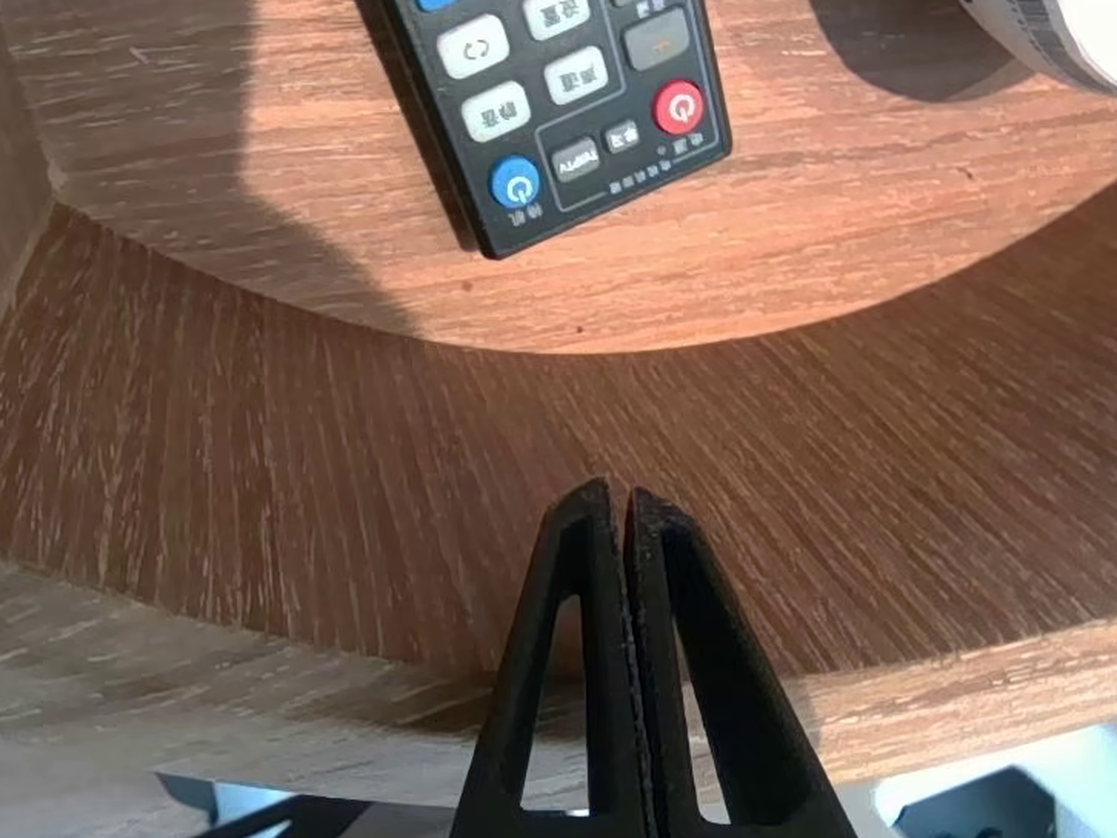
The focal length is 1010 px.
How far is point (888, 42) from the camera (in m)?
0.186
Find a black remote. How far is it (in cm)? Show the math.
Location: (559, 68)
Endpoints: (432, 122), (707, 27)
Apparent span = sqrt((707 - 432)**2 + (122 - 27)**2) = 291 px
Real span ~ 4.7 cm
Distance from the camera = focal length * real span / apparent span = 1010 * 4.7 / 291 = 16.3 cm
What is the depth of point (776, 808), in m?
0.089
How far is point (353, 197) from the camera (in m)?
0.177
